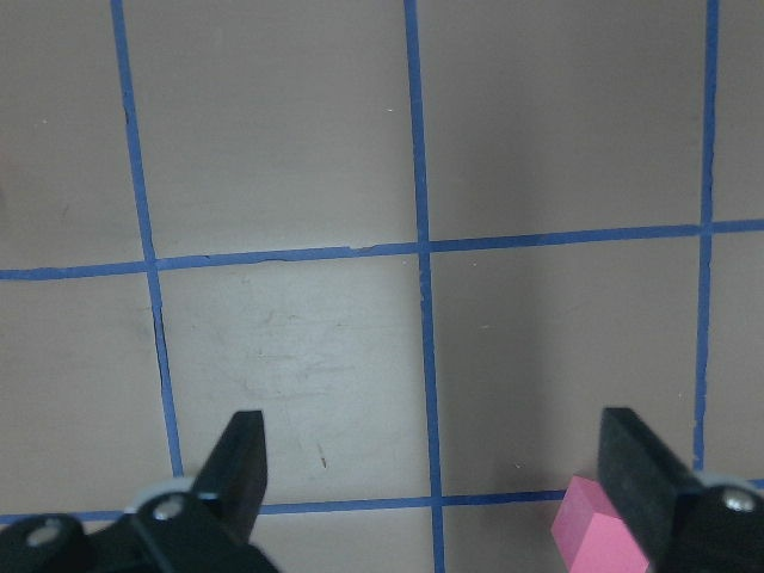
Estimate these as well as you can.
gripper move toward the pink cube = 14.7 centimeters right; 22.6 centimeters down; 25.4 centimeters forward.
